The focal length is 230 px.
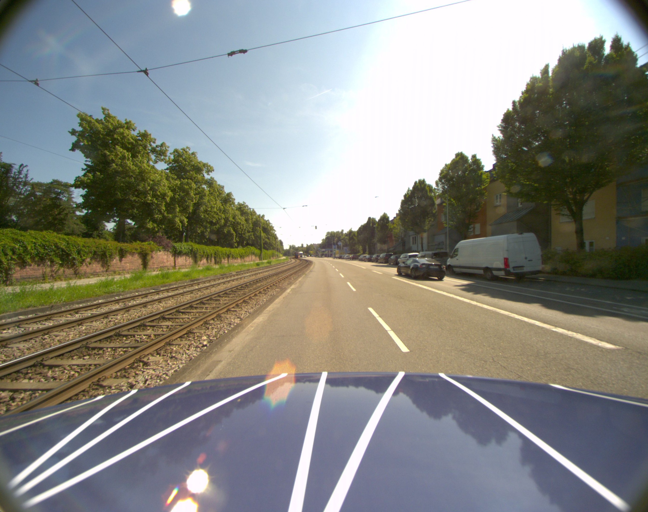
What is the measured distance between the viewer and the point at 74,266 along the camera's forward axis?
45.6 feet

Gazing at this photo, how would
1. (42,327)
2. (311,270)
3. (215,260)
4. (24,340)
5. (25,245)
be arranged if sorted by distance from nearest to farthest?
(24,340) → (42,327) → (25,245) → (311,270) → (215,260)

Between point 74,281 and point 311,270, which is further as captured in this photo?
point 311,270

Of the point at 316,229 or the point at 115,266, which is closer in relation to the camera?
the point at 115,266

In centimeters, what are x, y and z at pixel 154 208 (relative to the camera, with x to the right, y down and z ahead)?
(-1597, -467, 2126)

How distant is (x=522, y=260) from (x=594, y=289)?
2762mm

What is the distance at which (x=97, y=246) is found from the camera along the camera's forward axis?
15131mm

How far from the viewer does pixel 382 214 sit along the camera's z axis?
54877 mm

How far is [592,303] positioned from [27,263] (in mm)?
24675

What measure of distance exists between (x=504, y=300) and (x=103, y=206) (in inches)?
1175

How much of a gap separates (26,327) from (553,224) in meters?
28.6

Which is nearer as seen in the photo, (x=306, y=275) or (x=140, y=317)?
(x=140, y=317)

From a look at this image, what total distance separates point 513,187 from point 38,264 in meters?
28.0

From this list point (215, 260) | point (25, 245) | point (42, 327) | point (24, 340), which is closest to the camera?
point (24, 340)

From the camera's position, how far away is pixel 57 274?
13.0 metres

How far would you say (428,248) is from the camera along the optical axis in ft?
125

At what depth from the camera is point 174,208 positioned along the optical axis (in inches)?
1000

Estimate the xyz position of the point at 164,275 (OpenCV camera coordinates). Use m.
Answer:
(-9.01, 0.97, 12.72)

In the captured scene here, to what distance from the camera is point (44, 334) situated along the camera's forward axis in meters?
5.44

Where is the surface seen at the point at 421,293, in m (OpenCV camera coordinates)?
(3.81, 1.39, 9.01)

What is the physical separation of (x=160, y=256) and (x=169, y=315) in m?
18.9

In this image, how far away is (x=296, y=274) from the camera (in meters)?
20.2

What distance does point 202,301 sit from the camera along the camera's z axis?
8.21 meters
